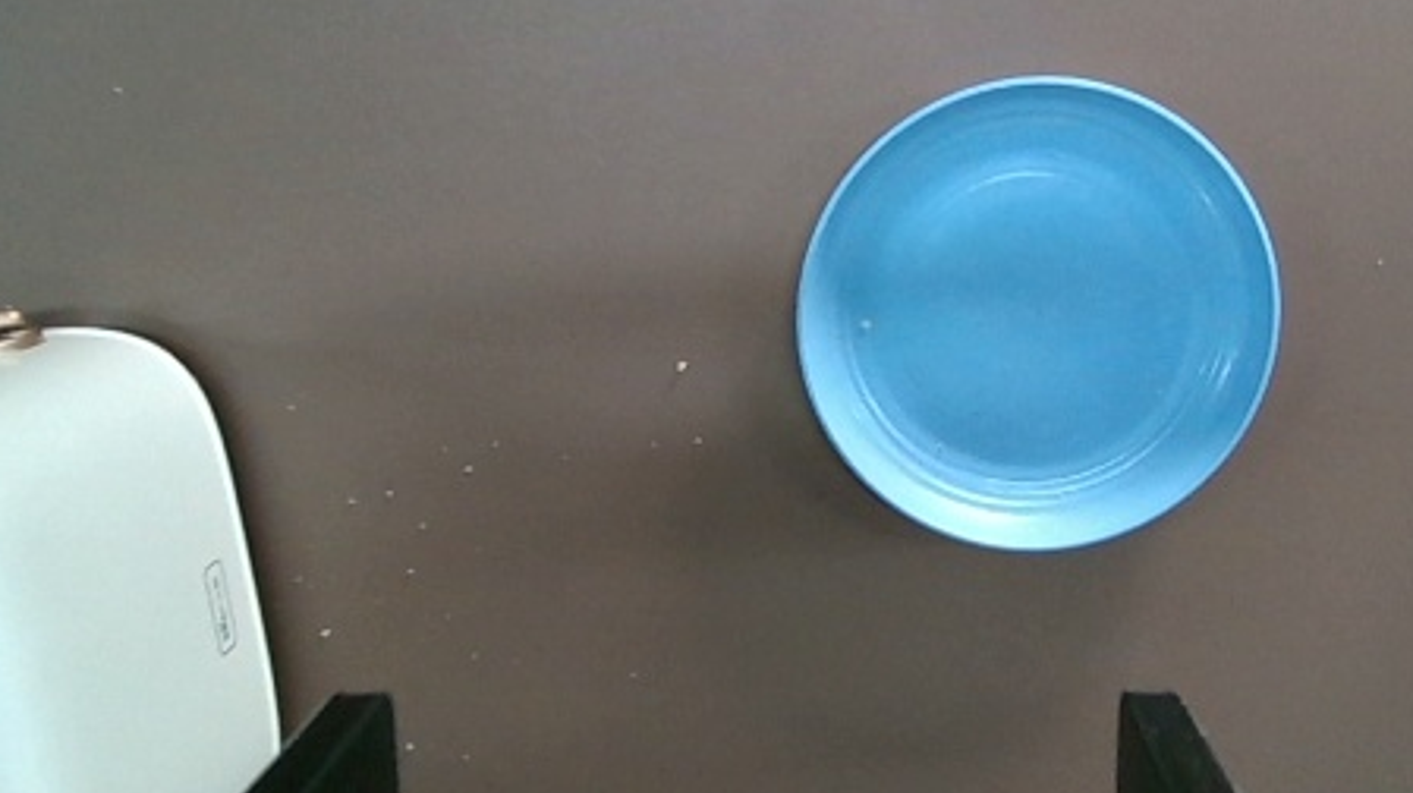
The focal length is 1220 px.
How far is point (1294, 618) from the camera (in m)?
0.546
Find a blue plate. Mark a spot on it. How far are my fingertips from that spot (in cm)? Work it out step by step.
Where the fingertips would meet: pixel (761, 714), depth ≈ 16.4 cm
Blue plate: pixel (1040, 300), depth ≈ 51.7 cm
Ahead = object depth - fingertip depth = 51.7 - 16.4 = 35.3 cm
Right of the fingertips ≈ 9.6 cm
Down from the fingertips ≈ -4.2 cm
Straight-line distance = sqrt(ahead^2 + right^2 + down^2) = sqrt(35.3^2 + 9.6^2 + (-4.2)^2) = 36.8 cm
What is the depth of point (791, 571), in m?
0.536
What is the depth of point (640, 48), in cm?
50.2
